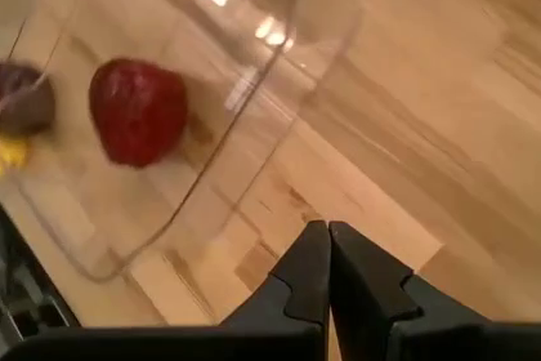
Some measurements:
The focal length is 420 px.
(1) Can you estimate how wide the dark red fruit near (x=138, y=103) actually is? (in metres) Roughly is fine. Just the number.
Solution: 0.07
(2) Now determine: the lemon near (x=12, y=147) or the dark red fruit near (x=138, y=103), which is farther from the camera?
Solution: lemon
